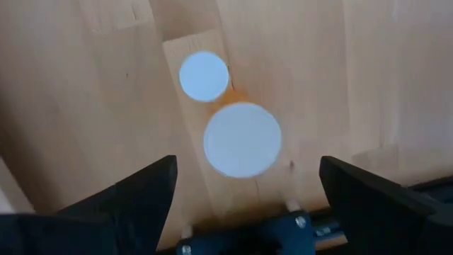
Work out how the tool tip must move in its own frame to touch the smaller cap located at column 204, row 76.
left by 2.1 centimetres, up by 3.8 centimetres, forward by 2.7 centimetres
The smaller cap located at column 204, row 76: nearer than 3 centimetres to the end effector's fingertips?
no
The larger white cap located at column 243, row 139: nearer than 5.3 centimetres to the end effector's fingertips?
yes
